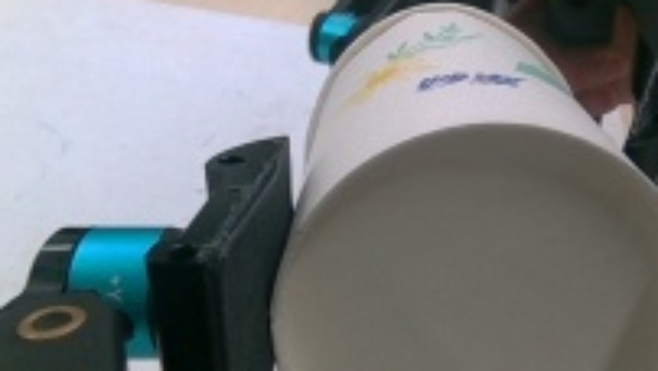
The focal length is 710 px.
Q: Determine whether the cup near (x=490, y=284) is positioned farther from the camera than the spot at pixel (x=213, y=40).
A: No
Q: what is distance between the spot at pixel (x=333, y=203) and the cup near (x=490, y=284)
Measure in mm.
A: Roughly 21 mm
Q: Tell me if the spot at pixel (x=473, y=154) is nearer to the camera than 100 mm.
A: Yes
Q: depth from camera for the spot at pixel (x=457, y=82)
Measure in mm.
A: Roughly 93 mm
Q: Can you measure the spot at pixel (x=431, y=206) to the spot at pixel (x=473, y=154), in mm?
A: Roughly 8 mm
Q: Roughly how far is the spot at pixel (x=457, y=82) from the spot at pixel (x=561, y=294) in the actual scene, in mm?
A: Roughly 31 mm
